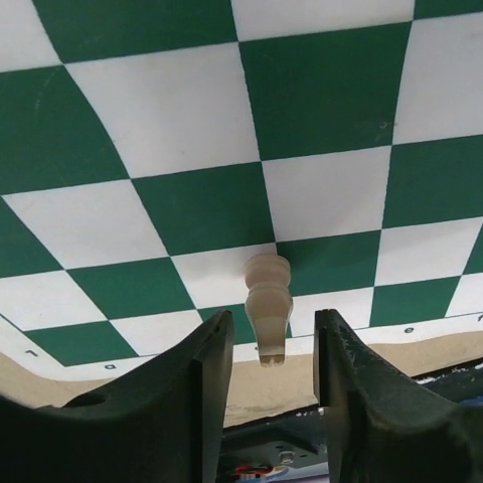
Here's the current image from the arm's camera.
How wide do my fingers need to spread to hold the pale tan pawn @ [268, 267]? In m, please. 0.015 m.
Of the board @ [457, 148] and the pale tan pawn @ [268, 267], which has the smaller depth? The board.
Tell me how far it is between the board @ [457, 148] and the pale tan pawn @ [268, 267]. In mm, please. 72 mm.
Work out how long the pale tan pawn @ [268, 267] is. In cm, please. 3.8 cm.
